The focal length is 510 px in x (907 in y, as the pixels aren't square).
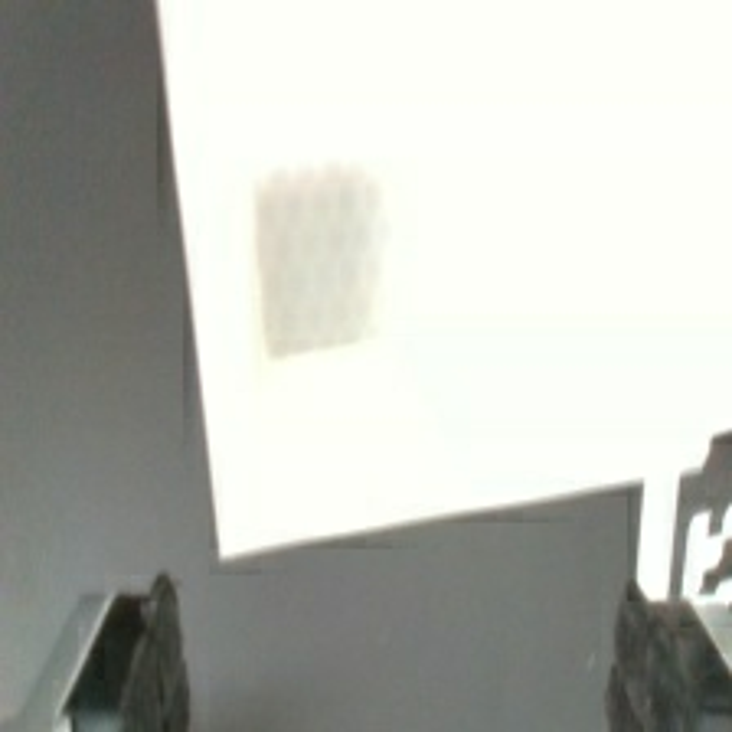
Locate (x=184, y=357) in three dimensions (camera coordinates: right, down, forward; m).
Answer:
(-0.052, 0.000, 0.144)

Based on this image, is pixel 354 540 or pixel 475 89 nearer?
pixel 475 89

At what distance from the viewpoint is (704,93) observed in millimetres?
140

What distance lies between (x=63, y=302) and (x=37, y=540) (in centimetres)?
4.6

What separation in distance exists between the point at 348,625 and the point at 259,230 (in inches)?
3.15

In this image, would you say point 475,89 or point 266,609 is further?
point 266,609

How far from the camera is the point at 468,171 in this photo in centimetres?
13.9

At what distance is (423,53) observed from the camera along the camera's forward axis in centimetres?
13.0

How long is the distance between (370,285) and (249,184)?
0.117ft

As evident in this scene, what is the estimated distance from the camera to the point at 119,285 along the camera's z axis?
0.449 ft

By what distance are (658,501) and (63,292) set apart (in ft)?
0.601

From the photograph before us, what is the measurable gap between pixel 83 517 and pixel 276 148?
0.085m

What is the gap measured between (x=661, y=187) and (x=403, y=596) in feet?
0.340

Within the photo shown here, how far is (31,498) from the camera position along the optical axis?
0.487ft

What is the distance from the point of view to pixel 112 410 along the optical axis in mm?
145

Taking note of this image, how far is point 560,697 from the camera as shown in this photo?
0.619 ft

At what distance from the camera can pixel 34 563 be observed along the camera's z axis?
0.506ft

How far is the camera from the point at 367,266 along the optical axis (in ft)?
0.467

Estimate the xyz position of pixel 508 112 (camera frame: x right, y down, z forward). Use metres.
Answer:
(0.036, -0.037, 0.136)

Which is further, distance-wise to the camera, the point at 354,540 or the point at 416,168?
the point at 354,540

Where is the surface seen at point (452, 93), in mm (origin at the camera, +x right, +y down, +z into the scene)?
(21, -39, 133)
